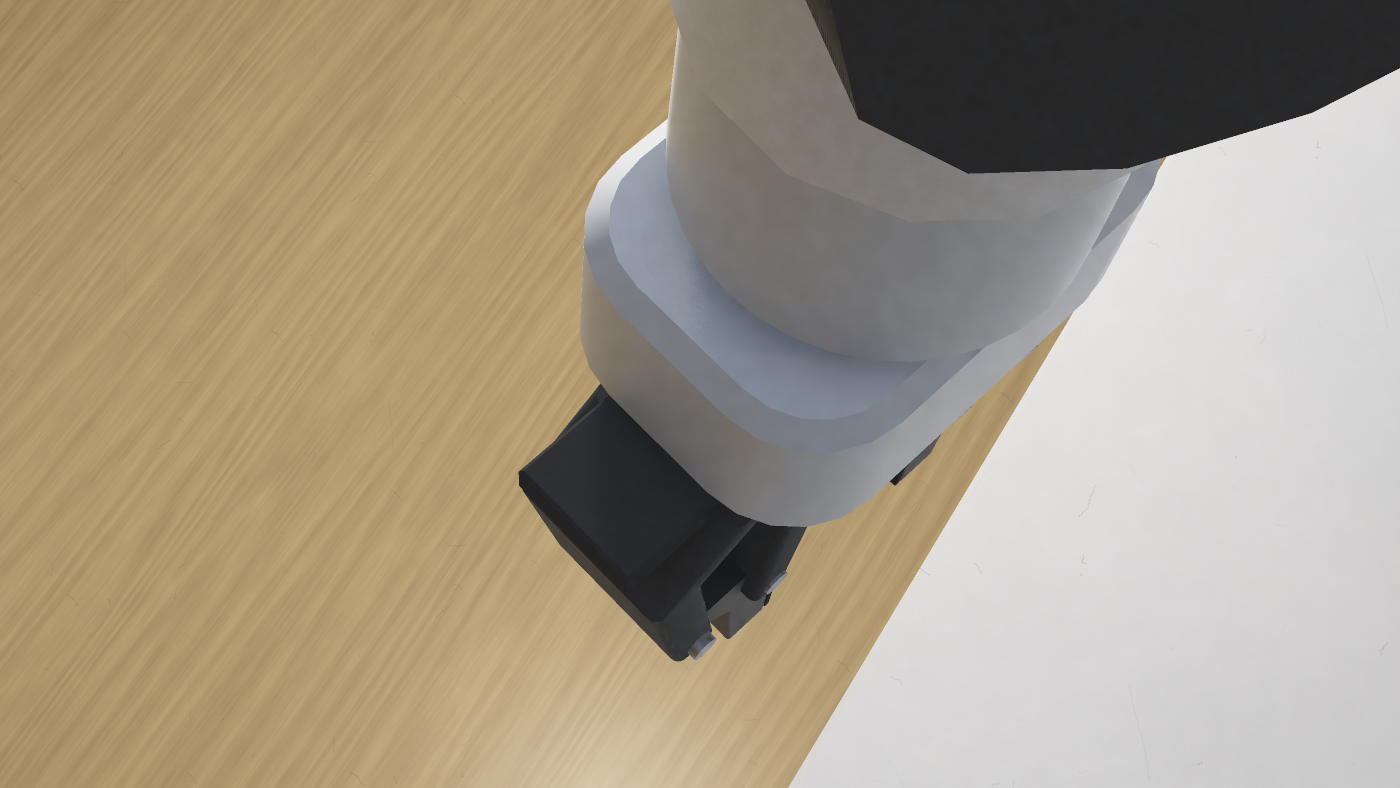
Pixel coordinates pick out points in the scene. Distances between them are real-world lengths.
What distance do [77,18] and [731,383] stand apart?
51.76 inches

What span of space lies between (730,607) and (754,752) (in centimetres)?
95.0

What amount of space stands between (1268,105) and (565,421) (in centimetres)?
118.2

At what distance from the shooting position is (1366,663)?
2.054 feet

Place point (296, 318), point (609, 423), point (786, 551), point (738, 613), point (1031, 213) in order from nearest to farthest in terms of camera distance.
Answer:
point (1031, 213) → point (609, 423) → point (786, 551) → point (738, 613) → point (296, 318)

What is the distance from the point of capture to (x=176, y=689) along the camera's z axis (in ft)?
4.15

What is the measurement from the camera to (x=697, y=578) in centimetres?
27.9

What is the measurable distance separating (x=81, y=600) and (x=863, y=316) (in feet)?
3.72

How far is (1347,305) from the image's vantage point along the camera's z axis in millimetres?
675

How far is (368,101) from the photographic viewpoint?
1.44 m

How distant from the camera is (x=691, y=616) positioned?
0.968 ft

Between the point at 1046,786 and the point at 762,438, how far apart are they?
391 millimetres

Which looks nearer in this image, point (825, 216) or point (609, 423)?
point (825, 216)

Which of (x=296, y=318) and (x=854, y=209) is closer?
(x=854, y=209)

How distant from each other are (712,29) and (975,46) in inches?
2.35

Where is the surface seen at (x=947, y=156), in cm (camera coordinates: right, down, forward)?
(1.8, -1.8, 15.8)

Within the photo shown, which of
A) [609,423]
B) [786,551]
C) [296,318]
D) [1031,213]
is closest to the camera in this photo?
[1031,213]

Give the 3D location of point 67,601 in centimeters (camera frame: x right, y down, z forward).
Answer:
(-38.2, 12.5, 128.7)

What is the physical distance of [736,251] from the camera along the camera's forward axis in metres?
0.23

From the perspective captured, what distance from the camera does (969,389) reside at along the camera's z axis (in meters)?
0.27

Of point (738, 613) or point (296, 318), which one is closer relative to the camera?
point (738, 613)

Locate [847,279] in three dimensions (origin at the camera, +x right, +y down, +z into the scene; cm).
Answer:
(1.6, -1.2, 22.6)

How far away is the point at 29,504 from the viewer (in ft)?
4.30
